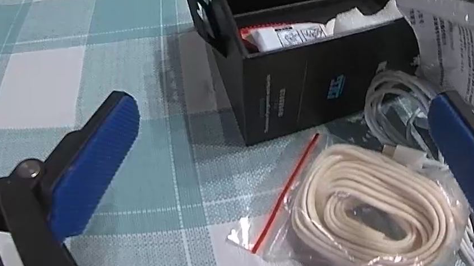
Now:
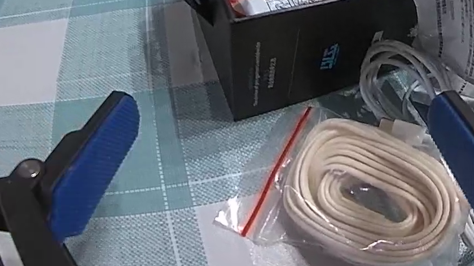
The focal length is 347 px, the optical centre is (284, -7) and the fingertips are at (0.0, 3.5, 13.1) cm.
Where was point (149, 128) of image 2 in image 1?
[165, 152]
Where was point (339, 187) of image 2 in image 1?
[343, 208]
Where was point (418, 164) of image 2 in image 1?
[417, 188]
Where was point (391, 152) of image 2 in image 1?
[393, 176]
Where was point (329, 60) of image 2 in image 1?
[336, 90]
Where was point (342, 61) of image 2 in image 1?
[348, 90]
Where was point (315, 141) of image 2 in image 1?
[322, 166]
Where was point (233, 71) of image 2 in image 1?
[244, 101]
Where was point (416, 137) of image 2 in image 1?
[417, 162]
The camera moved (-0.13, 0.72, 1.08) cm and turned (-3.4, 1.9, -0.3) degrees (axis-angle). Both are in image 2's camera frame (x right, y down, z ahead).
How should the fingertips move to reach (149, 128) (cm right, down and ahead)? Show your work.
Same point in image 1: (165, 152)
Lens distortion: too large to triangulate
Depth by eye ≈ 16.5 cm
Right of the camera ≈ -7.2 cm
Down from the camera ≈ 7.2 cm
From the fingertips = (right, down, depth) - fingertips = (-7.2, 7.2, 16.5) - (0.0, 3.5, 13.1) = (-7.2, 3.7, 3.4) cm
Between the fingers? no
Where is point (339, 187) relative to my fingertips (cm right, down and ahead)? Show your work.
Same point in image 1: (343, 208)
Lens distortion: too large to triangulate
Depth by eye ≈ 12.1 cm
Right of the camera ≈ 2.2 cm
Down from the camera ≈ 7.7 cm
From the fingertips = (right, down, depth) - fingertips = (2.2, 7.7, 12.1) - (0.0, 3.5, 13.1) = (2.2, 4.2, -1.0) cm
Between the fingers? no
